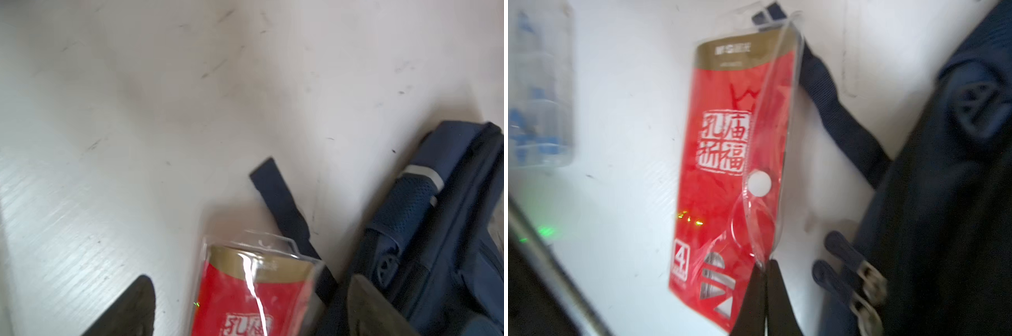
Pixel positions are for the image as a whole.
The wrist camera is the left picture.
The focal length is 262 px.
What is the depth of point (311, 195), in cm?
24.5
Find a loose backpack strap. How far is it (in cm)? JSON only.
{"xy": [280, 201], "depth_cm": 22.7}
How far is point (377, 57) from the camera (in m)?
0.27
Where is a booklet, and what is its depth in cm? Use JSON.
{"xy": [244, 315], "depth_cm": 17.5}
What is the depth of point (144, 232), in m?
0.18
